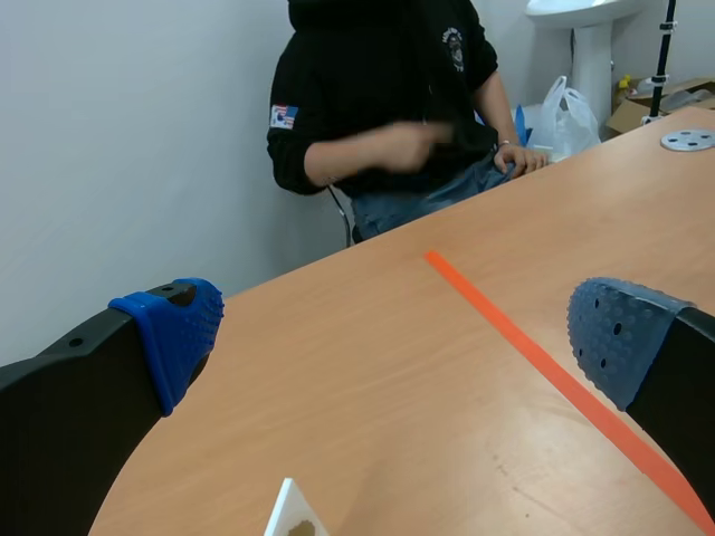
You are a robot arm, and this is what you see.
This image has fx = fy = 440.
Work out how far the surface at 449,27 is from the white fan-leaf card at 293,516.

Close to 97.2 cm.

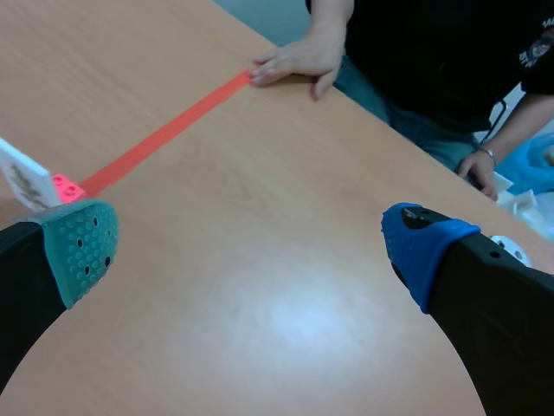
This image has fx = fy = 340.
Work out how far the surface at 351,287 is from the block at 65,185.

Close to 31.3 cm.

